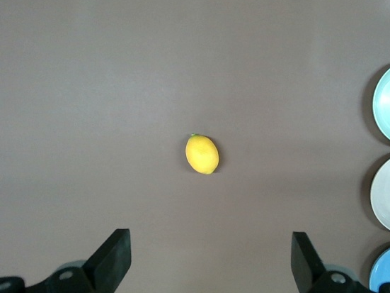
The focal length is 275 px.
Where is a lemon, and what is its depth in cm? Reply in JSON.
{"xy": [203, 154], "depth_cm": 57.8}
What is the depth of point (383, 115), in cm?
62.3
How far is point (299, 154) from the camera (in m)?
0.632
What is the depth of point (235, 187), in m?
0.635
